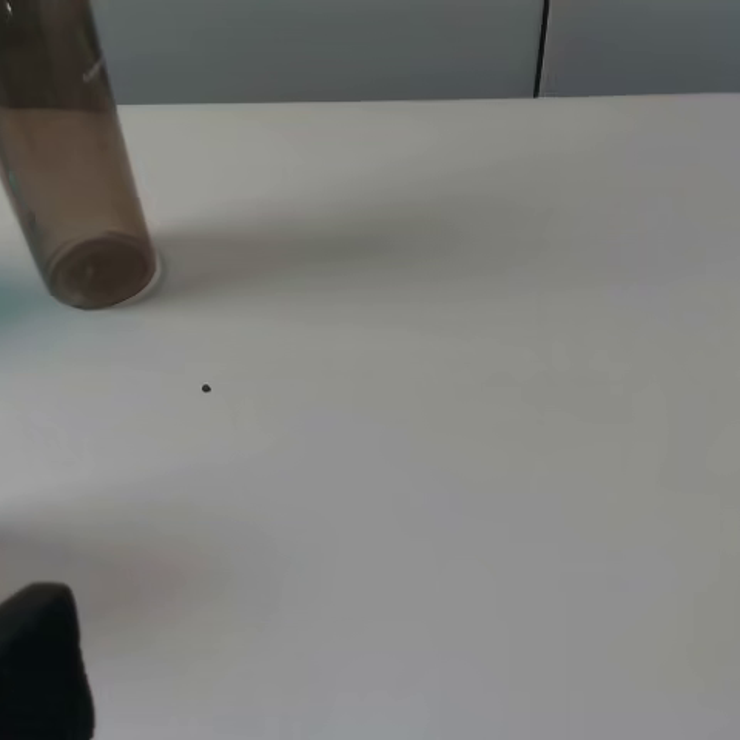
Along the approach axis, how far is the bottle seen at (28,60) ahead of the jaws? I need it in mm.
327 mm
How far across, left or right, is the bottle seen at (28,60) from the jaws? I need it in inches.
6.1 in to the left
